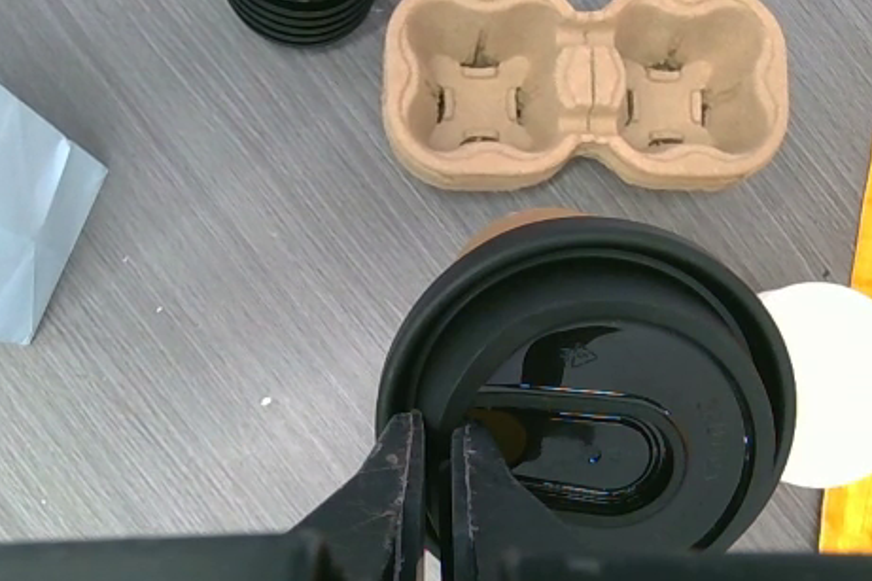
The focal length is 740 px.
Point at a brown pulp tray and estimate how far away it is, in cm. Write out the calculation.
Position in the image: (505, 84)
Edge pixels: (384, 82), (787, 82)
Apparent span = 787 - 384 = 403 px
Real span ≈ 21.3 cm
Distance = focal length * real span / apparent span = 740 * 21.3 / 403 = 39.1 cm
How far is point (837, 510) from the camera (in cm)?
44.2
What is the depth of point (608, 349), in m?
0.141
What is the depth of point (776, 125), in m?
0.389
